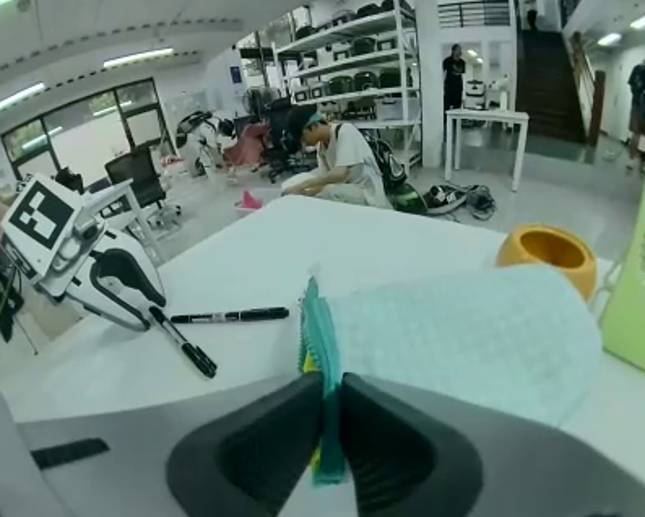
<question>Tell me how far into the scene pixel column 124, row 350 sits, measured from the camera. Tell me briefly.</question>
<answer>About 0.2 metres from the camera.</answer>
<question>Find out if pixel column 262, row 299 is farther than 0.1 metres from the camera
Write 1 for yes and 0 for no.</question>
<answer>1</answer>
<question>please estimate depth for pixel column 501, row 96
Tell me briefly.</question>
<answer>Around 2.0 metres.</answer>
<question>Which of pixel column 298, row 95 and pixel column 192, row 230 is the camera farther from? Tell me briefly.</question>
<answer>Pixel column 298, row 95.</answer>
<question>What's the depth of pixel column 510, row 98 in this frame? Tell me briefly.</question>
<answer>Roughly 3.1 metres from the viewpoint.</answer>
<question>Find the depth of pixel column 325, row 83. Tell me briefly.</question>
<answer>About 3.0 metres.</answer>
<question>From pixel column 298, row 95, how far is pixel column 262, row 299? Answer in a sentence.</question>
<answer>I'd say 4.0 metres.</answer>
